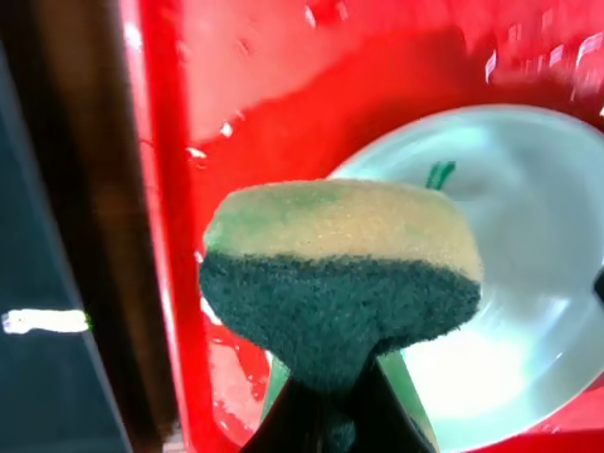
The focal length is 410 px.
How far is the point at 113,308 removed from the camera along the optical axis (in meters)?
0.196

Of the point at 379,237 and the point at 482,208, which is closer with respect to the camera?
the point at 379,237

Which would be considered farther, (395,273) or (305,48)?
(305,48)

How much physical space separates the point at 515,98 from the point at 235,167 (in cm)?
12.1

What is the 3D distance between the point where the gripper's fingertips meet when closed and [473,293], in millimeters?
40

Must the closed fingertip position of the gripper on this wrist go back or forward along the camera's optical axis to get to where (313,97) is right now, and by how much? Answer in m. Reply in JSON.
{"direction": "forward", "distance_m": 0.068}

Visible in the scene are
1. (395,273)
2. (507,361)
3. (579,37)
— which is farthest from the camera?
(507,361)

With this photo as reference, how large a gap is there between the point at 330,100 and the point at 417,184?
50 mm

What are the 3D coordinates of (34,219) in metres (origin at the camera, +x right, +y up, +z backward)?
(-0.110, 0.003, -0.179)

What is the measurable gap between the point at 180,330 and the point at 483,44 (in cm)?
18.0

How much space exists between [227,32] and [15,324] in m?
0.161

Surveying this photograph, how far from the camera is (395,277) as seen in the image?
65 millimetres

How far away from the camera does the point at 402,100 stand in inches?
6.43

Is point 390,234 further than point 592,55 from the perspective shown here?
No

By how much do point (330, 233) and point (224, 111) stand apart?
0.371ft

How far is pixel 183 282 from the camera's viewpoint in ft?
0.614

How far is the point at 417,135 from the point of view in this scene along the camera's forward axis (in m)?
0.162

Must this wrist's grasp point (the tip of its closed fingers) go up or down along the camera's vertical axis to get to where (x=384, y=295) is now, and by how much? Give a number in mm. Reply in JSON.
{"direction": "up", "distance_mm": 23}

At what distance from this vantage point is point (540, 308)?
200 mm

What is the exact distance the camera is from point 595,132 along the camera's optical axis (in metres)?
0.165

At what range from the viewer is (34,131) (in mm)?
166

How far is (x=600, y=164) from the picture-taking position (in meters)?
0.167

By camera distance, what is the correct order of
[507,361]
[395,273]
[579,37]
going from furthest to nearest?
[507,361], [579,37], [395,273]

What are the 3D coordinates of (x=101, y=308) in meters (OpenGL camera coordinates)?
(-0.091, -0.038, -0.196)

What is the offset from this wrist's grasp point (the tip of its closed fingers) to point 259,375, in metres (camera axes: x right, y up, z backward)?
(-0.030, -0.043, -0.120)

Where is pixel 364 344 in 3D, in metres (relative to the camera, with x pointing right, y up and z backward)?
(0.011, -0.021, -0.071)

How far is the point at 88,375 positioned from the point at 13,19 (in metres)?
0.157
